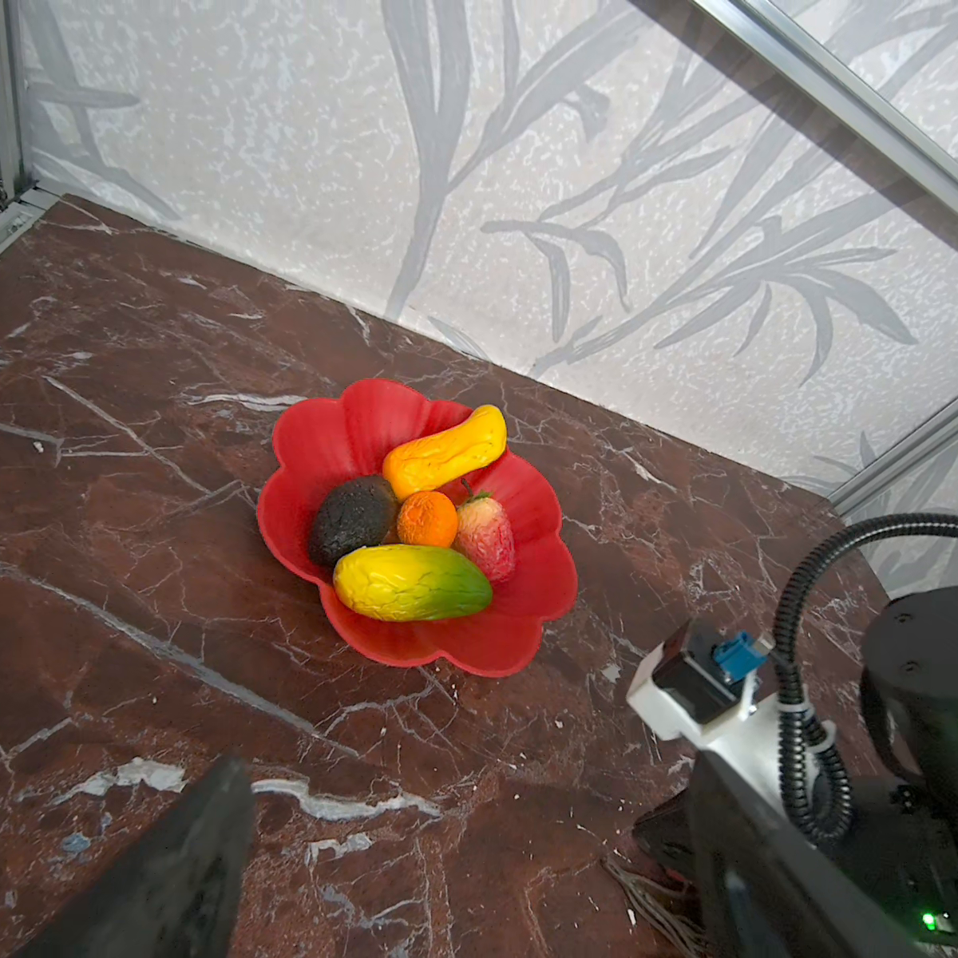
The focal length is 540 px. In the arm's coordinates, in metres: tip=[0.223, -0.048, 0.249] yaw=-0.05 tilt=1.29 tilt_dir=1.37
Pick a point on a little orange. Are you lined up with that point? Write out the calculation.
Little orange: at (426, 516)
Going straight down, the gripper lands: below the picture
Gap right in the picture ≈ 0.069 m
Gap up in the picture ≈ 0.244 m
Picture right, in the arm's axes = (cos(yaw), sin(yaw)) = (cos(-0.05), sin(-0.05)) = (0.999, -0.050)
Picture up, in the arm's axes = (-sin(yaw), cos(yaw)) = (0.050, 0.999)
Move = gap right * picture right + gap up * picture up = 0.069 * (0.999, -0.050) + 0.244 * (0.050, 0.999) = (0.081, 0.240) m
Target = tip + move = (0.223, -0.048) + (0.081, 0.240) = (0.304, 0.192) m
Distance to move = sqrt(0.081^2 + 0.240^2) = 0.253 m
Lined up (within 0.02 m)? 0.253 >= 0.02, so no
